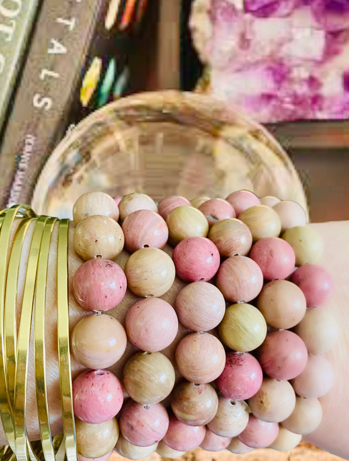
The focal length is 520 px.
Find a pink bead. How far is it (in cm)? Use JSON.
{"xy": [99, 284], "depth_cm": 11.6}
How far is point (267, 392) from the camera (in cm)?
12.7
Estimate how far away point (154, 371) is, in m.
0.12
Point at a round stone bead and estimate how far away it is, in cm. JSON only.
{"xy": [98, 341], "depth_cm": 11.2}
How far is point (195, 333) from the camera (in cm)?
12.3
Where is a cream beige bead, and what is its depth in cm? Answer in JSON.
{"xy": [281, 304], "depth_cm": 12.6}
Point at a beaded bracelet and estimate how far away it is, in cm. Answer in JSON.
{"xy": [191, 321], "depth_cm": 12.2}
